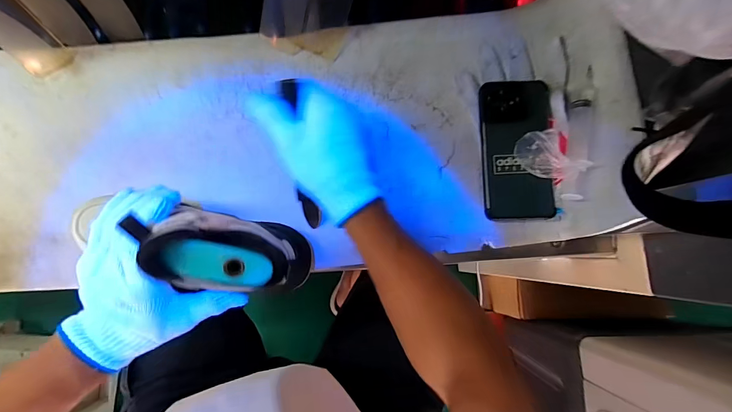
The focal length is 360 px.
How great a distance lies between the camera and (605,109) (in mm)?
424

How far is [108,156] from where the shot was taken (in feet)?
1.397

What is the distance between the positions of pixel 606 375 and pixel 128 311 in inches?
27.02

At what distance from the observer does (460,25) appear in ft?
1.493

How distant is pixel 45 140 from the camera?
0.427m

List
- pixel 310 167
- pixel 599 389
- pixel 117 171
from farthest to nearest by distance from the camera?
pixel 599 389 > pixel 117 171 > pixel 310 167

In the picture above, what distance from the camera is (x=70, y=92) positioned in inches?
17.17

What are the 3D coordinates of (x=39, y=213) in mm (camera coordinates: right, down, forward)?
(-391, 9, 416)

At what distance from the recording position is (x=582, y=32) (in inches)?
17.46

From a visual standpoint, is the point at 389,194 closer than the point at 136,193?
No

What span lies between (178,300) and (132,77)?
28.8cm

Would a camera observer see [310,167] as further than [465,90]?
No

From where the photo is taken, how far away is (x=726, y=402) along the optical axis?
41.9 centimetres

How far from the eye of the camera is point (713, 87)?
0.805 ft

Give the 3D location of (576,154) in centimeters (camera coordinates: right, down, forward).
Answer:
(23.7, -5.7, 42.2)

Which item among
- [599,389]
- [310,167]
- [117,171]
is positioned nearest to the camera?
[310,167]

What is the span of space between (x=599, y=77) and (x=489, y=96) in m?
0.121

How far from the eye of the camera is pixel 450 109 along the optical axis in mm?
454

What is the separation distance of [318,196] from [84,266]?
0.754 ft

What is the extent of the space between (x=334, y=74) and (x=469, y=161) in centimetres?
19.8

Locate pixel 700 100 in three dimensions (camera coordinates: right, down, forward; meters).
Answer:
(0.223, -0.070, 0.255)

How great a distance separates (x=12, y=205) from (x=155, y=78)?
0.229 metres

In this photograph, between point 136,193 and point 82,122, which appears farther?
point 82,122
